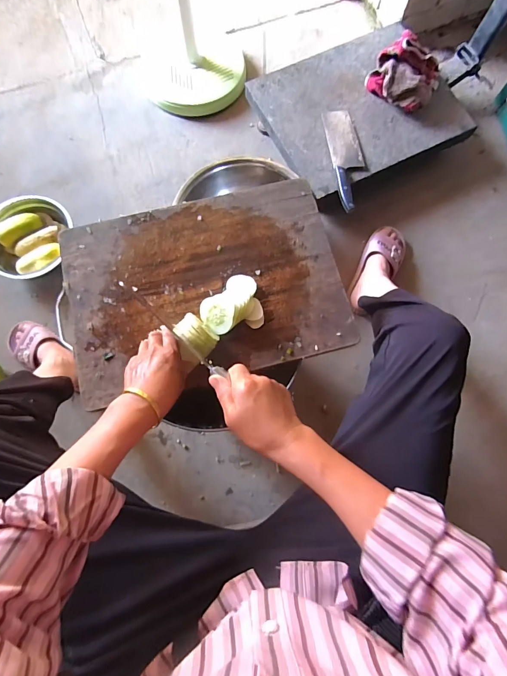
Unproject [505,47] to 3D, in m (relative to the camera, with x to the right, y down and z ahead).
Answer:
(0.745, -0.861, 1.019)

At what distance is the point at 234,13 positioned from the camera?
1.149m

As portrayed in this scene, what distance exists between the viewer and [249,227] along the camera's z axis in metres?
0.598

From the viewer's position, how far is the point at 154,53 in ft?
3.622

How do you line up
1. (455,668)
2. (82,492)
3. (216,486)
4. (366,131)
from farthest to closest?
(366,131) → (216,486) → (82,492) → (455,668)

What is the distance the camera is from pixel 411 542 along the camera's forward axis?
11.39 inches

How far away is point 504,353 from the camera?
91.7 centimetres

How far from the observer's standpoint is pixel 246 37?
45.71 inches

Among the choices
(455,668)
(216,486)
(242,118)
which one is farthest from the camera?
(242,118)

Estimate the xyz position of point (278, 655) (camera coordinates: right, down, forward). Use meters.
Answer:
(0.017, 0.207, 0.222)

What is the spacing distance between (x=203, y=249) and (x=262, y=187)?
160mm

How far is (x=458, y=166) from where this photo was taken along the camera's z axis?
3.361ft

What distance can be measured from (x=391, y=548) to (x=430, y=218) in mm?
993

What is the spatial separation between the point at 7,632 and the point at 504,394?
3.423 ft

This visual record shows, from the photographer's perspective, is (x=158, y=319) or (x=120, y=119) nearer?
(x=158, y=319)

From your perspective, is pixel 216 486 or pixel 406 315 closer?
pixel 406 315

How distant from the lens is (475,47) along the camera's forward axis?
103.9 cm

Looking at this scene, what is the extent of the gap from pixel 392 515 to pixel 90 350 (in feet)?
1.540

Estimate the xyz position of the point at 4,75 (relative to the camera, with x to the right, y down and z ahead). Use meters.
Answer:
(-0.785, -0.827, 1.086)

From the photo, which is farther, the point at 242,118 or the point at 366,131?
the point at 242,118

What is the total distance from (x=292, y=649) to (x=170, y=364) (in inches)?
11.61

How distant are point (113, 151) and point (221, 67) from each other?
42.5 centimetres

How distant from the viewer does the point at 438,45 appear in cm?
107.0
